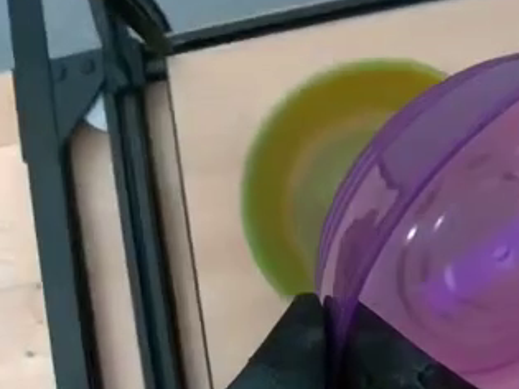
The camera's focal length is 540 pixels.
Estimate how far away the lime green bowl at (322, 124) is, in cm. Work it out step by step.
Physical span: about 10.0 cm
Edge pixels: (255, 257), (380, 59)
Span in pixels = sqrt((380 - 255)^2 + (257 - 59)^2) = 234 px
Depth = focal length * physical span / span in pixels = 540 * 10.0 / 234 = 23.1 cm
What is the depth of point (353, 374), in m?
0.080
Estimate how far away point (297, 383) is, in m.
0.067
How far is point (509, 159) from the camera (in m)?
0.133
